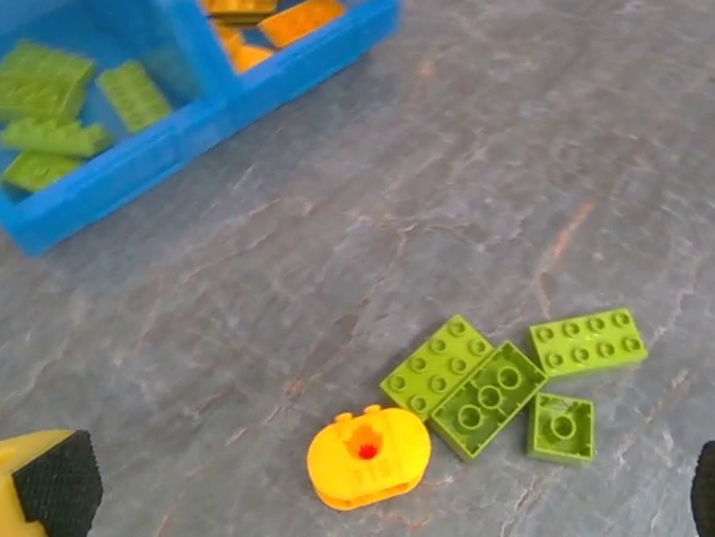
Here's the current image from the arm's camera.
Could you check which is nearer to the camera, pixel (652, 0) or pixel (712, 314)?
pixel (712, 314)
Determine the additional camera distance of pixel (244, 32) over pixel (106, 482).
149 mm
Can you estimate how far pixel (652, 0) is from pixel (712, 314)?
304 mm
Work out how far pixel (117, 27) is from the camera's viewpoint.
468 mm
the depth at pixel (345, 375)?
371 mm
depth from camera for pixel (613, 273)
401 mm
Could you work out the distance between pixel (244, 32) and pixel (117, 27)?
96 mm
